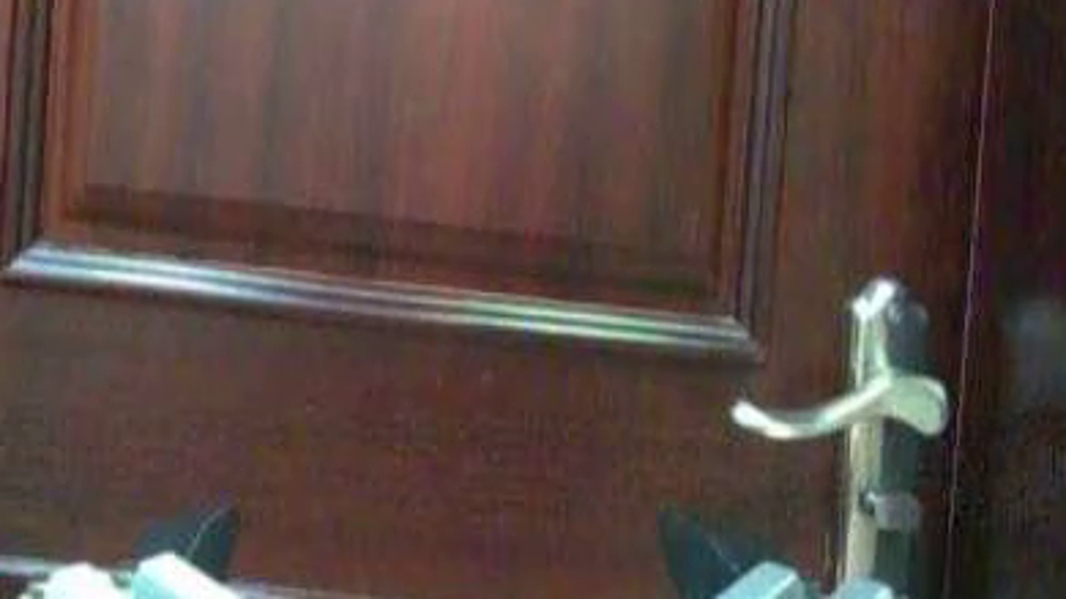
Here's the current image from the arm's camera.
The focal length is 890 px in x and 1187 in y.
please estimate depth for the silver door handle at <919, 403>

46.6 cm.

